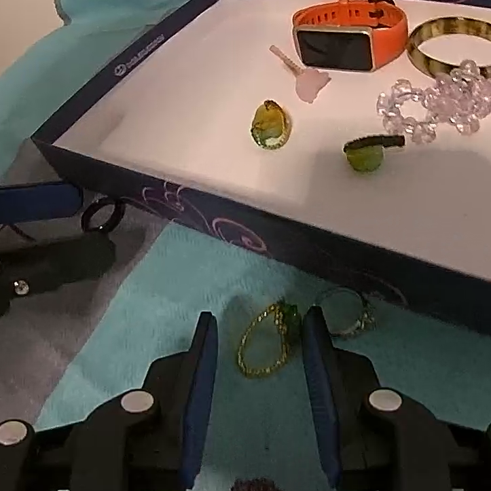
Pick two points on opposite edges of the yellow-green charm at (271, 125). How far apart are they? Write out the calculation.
True size ≈ 2.1 cm
Edge pixels: (263, 148), (279, 105)
Apparent size = √((279 - 263)² + (148 - 105)²) = 46 px
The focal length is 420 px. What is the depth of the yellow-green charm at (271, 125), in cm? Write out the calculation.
Distance = focal length · true size / apparent size = 420 · 2.1 / 46 = 19.2 cm
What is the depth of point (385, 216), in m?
0.147
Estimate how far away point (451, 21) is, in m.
0.203
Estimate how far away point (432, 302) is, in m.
0.111
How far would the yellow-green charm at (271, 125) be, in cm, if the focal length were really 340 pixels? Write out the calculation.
Distance = focal length · true size / apparent size = 340 · 2.1 / 46 = 15.5 cm
